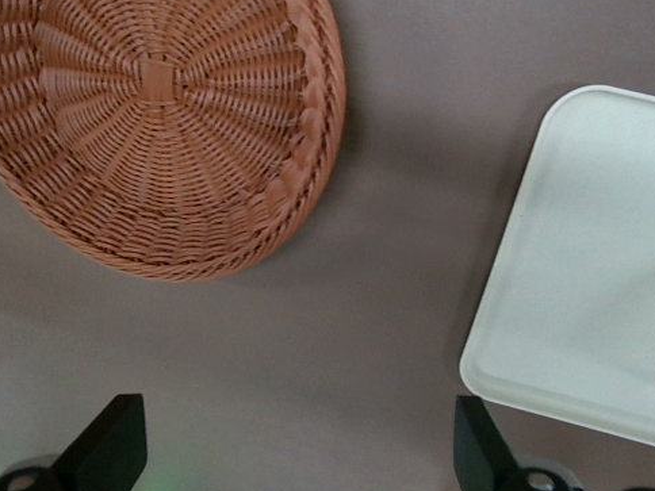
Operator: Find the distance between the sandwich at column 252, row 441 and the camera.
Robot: No sandwich in view, so I can't say.
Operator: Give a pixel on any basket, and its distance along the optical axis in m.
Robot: column 142, row 76, 0.395 m
